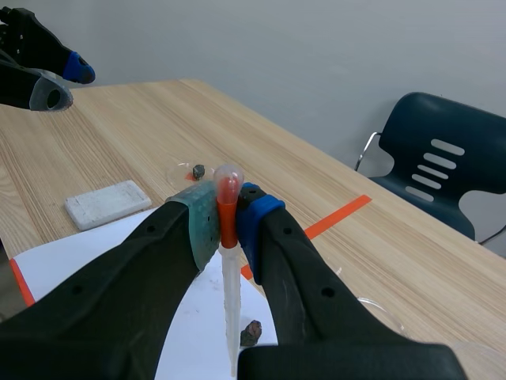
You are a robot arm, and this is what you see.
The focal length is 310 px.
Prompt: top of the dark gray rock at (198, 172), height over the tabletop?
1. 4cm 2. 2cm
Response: 2.

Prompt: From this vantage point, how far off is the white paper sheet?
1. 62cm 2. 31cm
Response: 2.

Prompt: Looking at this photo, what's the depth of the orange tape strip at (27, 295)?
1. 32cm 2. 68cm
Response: 1.

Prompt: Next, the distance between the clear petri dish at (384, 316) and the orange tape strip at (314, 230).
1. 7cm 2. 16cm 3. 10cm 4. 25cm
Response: 2.

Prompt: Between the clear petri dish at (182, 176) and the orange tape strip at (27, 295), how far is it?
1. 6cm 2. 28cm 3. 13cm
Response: 2.

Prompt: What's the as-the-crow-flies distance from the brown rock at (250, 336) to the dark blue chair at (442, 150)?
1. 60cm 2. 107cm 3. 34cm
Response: 2.

